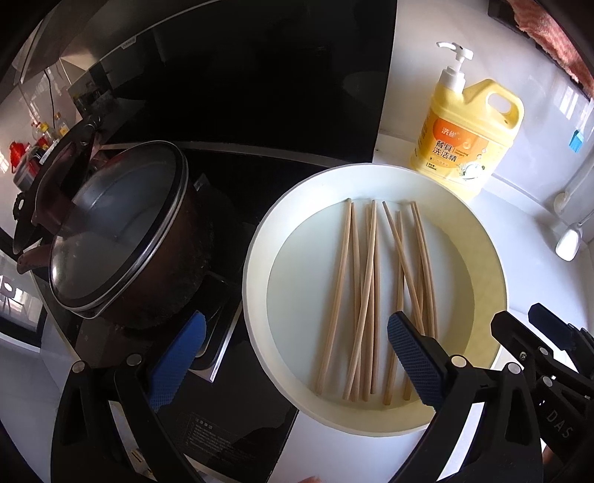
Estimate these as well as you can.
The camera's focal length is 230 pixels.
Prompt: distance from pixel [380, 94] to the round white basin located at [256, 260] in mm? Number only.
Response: 258

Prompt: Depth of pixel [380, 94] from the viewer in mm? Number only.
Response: 232

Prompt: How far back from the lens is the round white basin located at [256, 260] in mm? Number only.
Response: 218

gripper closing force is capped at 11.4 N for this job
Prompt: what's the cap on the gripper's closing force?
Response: 11.4 N

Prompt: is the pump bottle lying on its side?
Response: no, it's upright

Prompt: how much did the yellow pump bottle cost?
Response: can't tell from the photo

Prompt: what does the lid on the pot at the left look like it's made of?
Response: it looks like mostly clear glass with a metal rim.

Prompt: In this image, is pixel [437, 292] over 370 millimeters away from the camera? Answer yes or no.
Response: no

